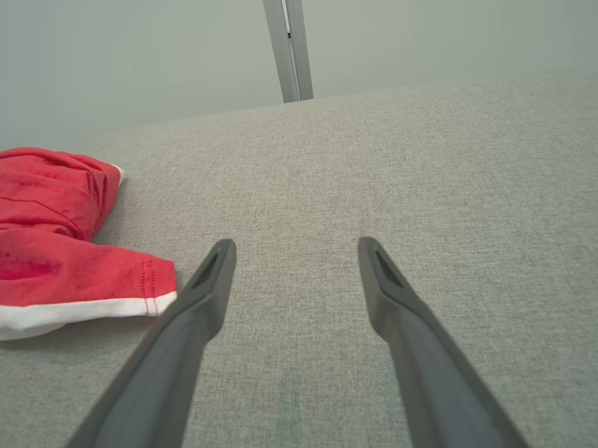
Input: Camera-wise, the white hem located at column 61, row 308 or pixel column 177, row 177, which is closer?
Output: The white hem located at column 61, row 308.
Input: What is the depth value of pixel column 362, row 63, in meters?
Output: About 0.63 meters.
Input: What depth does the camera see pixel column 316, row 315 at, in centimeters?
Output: About 16 centimeters.
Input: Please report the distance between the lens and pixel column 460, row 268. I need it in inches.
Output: About 7 inches.
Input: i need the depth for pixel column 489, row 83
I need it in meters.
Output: About 0.34 meters.
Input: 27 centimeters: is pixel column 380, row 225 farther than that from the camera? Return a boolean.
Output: False
